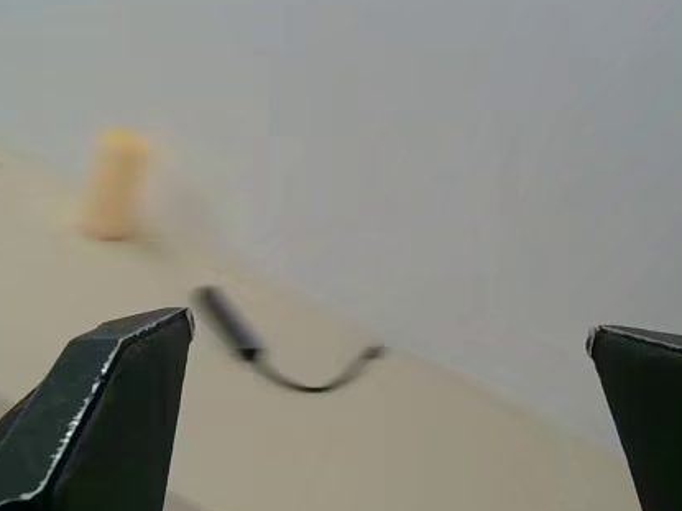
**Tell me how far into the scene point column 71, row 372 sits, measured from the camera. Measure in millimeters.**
around 70 mm

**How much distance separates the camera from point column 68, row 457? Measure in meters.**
around 0.059 m

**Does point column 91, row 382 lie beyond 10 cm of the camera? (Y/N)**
N

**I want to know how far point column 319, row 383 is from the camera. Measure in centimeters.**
around 54.9 cm

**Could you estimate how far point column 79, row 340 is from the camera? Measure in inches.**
around 3.0 in

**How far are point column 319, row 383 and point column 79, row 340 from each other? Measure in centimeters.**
around 48.3 cm

